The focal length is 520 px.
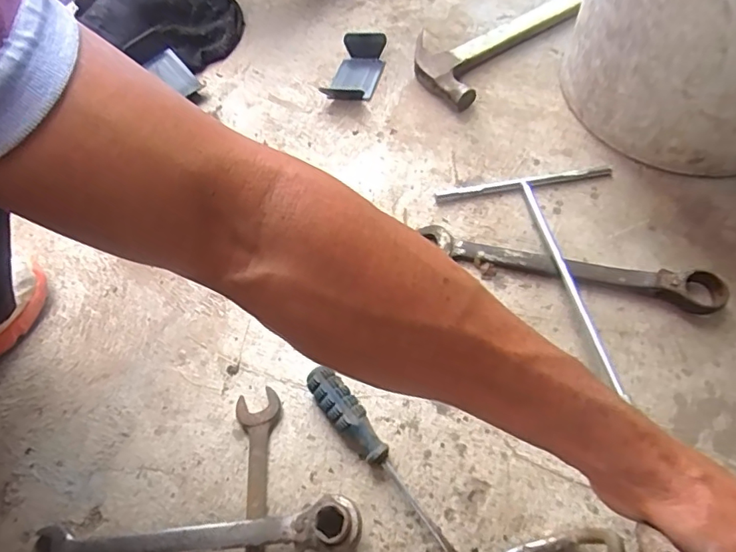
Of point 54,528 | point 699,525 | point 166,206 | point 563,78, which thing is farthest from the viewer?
point 563,78

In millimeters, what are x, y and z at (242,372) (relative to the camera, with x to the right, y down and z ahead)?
(-120, 91, 482)

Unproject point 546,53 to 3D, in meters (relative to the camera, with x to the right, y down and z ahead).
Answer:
(0.221, -0.276, 0.660)

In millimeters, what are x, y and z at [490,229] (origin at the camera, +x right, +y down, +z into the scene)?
(125, -48, 540)

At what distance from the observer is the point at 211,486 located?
434 millimetres

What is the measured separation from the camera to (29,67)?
18.3cm

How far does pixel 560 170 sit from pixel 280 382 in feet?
1.208

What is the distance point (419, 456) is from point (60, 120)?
369mm

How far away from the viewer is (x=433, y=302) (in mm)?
259

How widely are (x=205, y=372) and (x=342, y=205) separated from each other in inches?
11.93

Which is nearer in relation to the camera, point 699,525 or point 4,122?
point 4,122

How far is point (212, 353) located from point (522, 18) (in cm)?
55.6

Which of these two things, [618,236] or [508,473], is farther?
[618,236]

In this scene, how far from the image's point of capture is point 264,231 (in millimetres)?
246

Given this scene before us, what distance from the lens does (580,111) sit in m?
0.597

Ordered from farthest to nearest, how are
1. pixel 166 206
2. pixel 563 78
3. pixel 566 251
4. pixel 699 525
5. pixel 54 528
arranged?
pixel 563 78, pixel 566 251, pixel 54 528, pixel 699 525, pixel 166 206

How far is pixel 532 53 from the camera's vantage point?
657 millimetres

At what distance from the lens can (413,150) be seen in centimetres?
59.1

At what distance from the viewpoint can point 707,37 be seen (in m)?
0.451

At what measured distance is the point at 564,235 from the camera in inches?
21.12

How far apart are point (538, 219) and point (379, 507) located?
0.317 m

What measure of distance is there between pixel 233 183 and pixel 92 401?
35.9 cm
